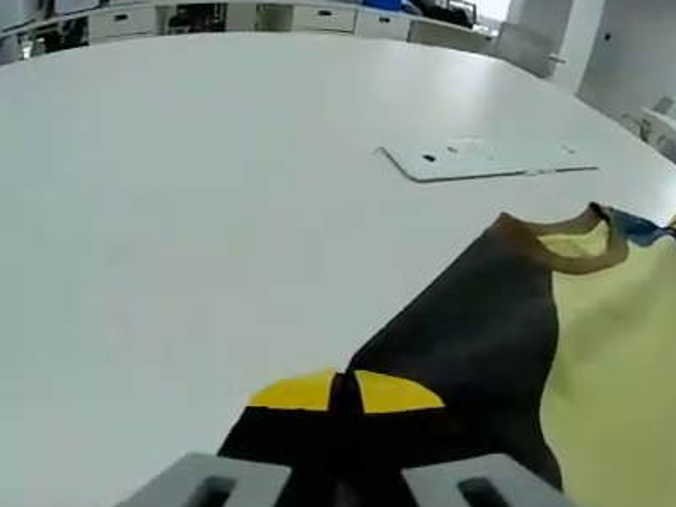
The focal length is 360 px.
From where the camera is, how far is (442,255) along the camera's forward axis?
7.44 inches

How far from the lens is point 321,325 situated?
146 millimetres

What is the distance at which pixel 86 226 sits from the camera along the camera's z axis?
16.4cm

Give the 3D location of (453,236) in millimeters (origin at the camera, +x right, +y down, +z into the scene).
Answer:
(67, -9, 203)

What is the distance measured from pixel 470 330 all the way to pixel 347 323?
5.2 centimetres

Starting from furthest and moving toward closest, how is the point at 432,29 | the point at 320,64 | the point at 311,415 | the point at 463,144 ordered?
the point at 432,29 > the point at 320,64 > the point at 463,144 > the point at 311,415

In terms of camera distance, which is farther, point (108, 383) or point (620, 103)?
point (620, 103)

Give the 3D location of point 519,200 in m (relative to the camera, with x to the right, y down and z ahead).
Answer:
(0.139, -0.038, 0.249)

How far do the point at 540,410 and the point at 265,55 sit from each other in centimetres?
53.6

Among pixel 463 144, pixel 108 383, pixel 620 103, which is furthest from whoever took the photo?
pixel 620 103

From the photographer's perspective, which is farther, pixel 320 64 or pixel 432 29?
pixel 432 29

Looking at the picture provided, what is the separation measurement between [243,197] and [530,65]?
9.397 ft

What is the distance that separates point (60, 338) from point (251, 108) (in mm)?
259

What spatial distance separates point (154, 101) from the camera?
0.299m

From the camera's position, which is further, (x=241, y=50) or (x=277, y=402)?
(x=241, y=50)

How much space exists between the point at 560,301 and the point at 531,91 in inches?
25.08

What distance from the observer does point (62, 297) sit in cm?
12.9

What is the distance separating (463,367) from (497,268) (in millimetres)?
70

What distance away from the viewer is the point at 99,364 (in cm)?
11.2

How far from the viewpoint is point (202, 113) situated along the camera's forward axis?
285 millimetres

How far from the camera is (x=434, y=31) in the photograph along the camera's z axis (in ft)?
7.025

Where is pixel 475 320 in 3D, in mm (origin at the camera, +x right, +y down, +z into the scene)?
(60, 30, 148)

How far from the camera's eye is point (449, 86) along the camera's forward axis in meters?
0.472
